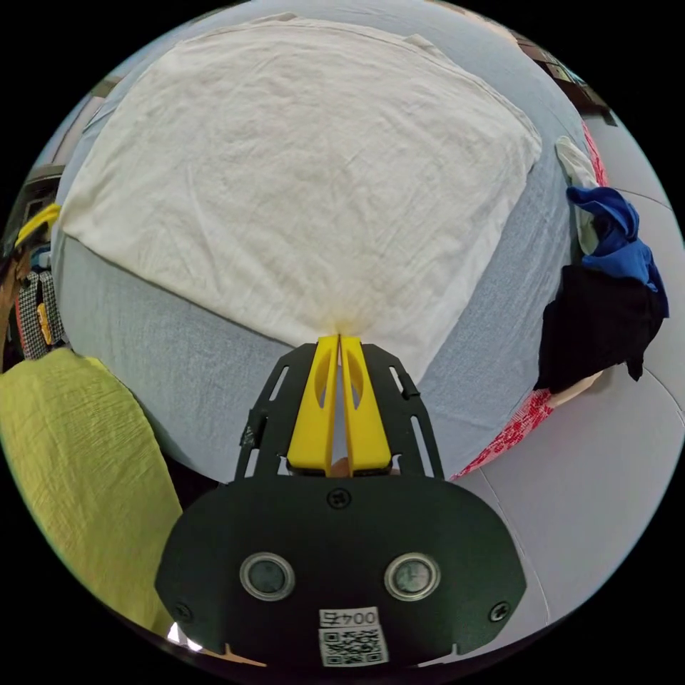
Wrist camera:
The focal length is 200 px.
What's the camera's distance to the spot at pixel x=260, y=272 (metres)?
0.217
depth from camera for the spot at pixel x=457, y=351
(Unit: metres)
0.301
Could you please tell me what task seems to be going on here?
Someone or something seems to be handling fabric, perhaps folding or spreading it out flat.
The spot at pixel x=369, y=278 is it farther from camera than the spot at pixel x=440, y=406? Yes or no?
no
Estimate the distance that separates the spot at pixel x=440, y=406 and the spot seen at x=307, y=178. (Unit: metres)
0.419
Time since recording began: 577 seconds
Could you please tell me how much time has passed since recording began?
577 seconds have passed since recording began.
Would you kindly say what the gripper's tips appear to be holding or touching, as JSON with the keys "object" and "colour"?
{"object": "cloth", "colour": "white"}
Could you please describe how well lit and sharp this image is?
The scene is evenly lit and mostly in clear focus, seen through a circular fisheye view with black corners.
